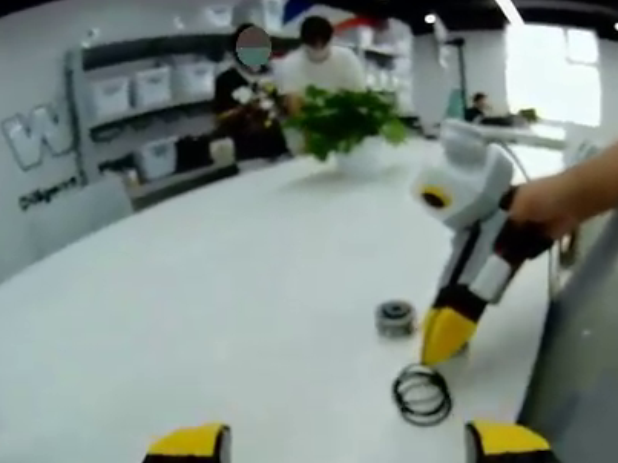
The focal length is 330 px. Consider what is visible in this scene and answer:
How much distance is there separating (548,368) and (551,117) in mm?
5098

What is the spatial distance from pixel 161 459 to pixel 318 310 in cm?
30.0

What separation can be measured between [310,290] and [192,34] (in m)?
2.366

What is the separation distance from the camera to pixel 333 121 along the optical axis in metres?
0.892

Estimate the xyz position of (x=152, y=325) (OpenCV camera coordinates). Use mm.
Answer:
(-210, 117, 383)

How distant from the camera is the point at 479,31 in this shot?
4.041 m

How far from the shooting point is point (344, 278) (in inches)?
16.86

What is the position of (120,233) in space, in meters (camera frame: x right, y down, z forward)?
(-0.555, -0.010, 0.844)

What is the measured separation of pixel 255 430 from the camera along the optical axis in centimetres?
22.2

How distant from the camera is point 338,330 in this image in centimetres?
32.8

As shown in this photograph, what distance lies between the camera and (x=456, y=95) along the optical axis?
1.921 m

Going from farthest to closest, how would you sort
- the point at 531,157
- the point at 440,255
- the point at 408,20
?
the point at 408,20
the point at 531,157
the point at 440,255

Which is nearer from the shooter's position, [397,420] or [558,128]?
[397,420]

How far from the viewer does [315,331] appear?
33.1 centimetres

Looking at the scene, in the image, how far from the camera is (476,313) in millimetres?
215

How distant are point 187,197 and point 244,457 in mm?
1050

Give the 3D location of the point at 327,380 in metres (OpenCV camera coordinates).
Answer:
(0.015, 0.130, 0.263)

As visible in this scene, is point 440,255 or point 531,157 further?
point 531,157

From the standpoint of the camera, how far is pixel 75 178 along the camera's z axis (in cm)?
203.4

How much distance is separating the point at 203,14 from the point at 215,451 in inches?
107.31

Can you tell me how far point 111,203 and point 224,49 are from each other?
6.947 feet

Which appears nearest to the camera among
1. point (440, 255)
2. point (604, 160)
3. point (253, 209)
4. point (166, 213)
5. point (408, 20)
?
point (604, 160)
